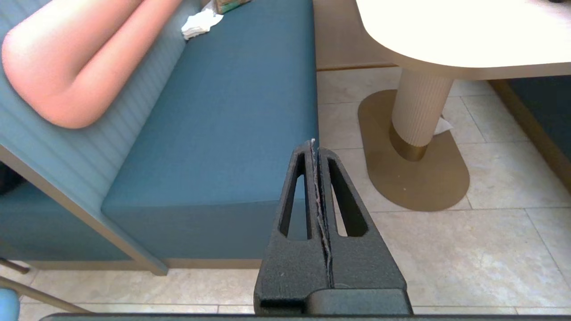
* **real distance the spot at pixel column 151, row 227 to the spot at pixel column 221, row 22:** 937mm
* **range to the spot at pixel column 162, row 180:** 709mm
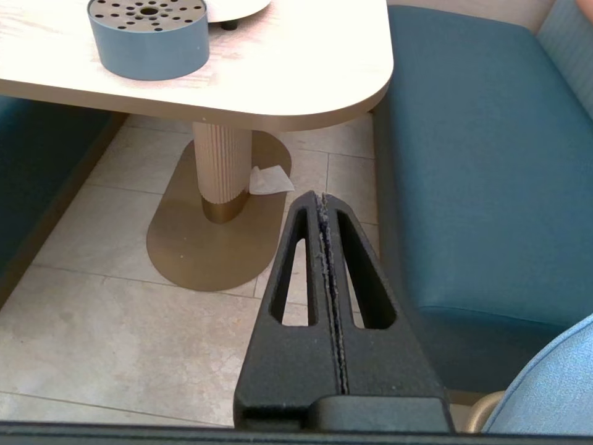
* **real distance the spot at pixel column 29, row 220 to the spot at pixel column 59, row 146:** 219mm
* **range to the spot at pixel column 585, row 122:** 985mm
